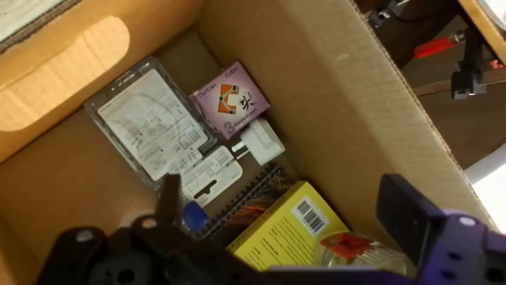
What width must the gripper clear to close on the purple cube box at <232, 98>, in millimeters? roughly 65 mm
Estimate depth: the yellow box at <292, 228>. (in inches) roughly 16.9 in
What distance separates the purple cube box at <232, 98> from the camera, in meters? roughly 0.389 m
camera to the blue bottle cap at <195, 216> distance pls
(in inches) roughly 15.6 in
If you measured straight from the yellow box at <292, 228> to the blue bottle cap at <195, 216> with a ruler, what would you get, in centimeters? roughly 12.0 cm
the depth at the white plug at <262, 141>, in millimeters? roughly 403 mm
